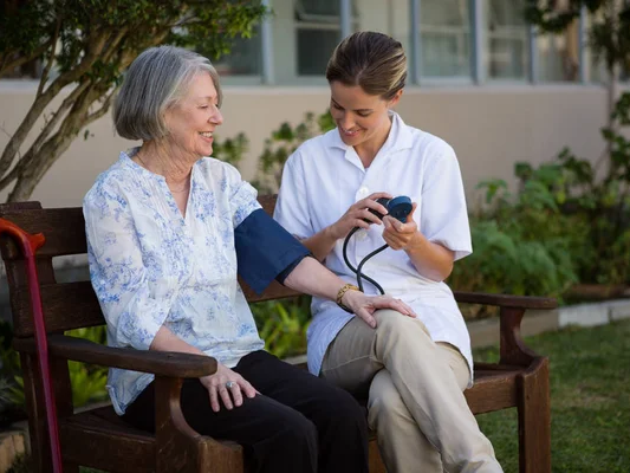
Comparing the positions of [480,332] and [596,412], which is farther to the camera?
[480,332]

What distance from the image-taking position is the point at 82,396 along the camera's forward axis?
15.9 feet

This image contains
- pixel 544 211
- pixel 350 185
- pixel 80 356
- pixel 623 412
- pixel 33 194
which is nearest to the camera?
pixel 80 356

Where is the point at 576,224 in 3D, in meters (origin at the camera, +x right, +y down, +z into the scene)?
(2.03, -0.10, 8.59)

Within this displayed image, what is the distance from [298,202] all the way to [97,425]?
104 cm

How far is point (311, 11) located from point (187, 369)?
6.45 meters

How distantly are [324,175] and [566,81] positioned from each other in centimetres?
934

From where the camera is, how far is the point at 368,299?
134 inches

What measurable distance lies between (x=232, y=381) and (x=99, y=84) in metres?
1.82

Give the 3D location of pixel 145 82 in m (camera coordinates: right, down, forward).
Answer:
(-0.49, -0.45, 3.22)

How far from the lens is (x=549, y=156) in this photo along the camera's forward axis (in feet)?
37.2

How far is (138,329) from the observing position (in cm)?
306

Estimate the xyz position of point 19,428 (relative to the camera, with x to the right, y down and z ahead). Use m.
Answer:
(-1.16, 0.75, 4.35)

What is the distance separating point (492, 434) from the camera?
16.0ft

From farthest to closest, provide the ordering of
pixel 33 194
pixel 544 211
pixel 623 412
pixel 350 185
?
pixel 544 211
pixel 33 194
pixel 623 412
pixel 350 185

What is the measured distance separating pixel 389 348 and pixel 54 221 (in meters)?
1.07

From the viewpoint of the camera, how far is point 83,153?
6719mm

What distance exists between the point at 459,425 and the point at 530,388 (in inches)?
23.9

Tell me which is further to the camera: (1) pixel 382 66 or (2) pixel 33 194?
(2) pixel 33 194

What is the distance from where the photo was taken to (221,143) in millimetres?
7191

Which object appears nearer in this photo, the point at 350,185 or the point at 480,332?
the point at 350,185

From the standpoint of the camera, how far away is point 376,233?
361 centimetres

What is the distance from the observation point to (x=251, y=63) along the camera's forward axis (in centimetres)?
831
